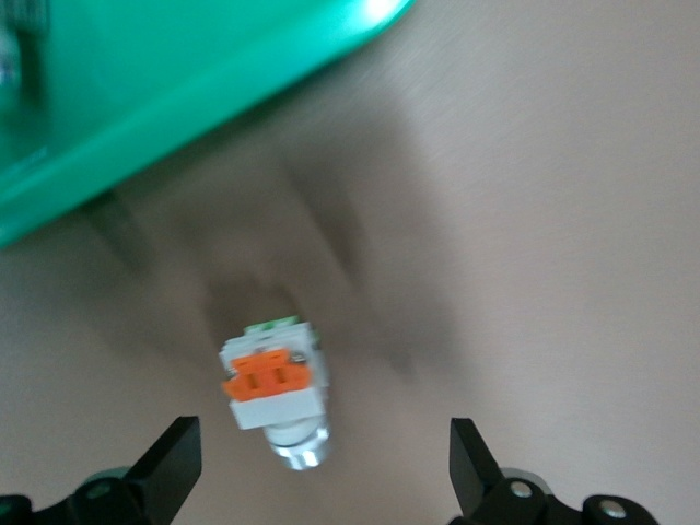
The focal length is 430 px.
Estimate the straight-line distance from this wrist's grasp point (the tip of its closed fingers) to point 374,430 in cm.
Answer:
6.3

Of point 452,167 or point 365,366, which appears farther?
point 365,366

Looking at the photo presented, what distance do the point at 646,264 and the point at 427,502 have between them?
168mm

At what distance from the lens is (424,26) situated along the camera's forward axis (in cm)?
14.7

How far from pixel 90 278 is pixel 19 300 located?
1.45 inches

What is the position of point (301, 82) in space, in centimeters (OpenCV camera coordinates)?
(-1.9, -6.8, 15.4)

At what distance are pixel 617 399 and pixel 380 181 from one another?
0.16m

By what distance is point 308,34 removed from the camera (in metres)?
0.13

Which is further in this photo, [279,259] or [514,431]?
[514,431]

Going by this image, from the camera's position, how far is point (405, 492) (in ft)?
0.77

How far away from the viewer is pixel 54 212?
0.465 ft

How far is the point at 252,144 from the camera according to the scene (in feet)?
0.54

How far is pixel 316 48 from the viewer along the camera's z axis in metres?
0.13

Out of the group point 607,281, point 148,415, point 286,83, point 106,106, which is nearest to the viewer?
point 286,83

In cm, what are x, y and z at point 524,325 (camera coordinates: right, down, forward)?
(7.9, 2.7, 19.5)

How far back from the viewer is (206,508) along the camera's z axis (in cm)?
23.7

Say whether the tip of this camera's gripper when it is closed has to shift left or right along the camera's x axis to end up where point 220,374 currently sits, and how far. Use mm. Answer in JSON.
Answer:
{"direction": "left", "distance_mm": 54}

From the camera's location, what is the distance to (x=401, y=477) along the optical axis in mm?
230

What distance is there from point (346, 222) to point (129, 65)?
0.321 ft

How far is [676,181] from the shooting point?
168mm

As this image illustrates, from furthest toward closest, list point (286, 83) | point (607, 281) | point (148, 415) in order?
point (148, 415), point (607, 281), point (286, 83)

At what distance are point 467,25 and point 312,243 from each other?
0.10 m

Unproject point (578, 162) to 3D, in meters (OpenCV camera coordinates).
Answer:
(0.089, -0.041, 0.166)

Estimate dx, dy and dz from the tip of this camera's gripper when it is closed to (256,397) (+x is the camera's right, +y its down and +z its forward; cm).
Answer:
(-2.9, -1.0, 0.5)

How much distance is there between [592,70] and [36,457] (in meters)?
0.32

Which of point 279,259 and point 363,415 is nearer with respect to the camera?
point 279,259

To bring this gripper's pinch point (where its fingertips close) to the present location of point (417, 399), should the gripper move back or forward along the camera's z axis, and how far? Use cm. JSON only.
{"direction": "forward", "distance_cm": 4.8}
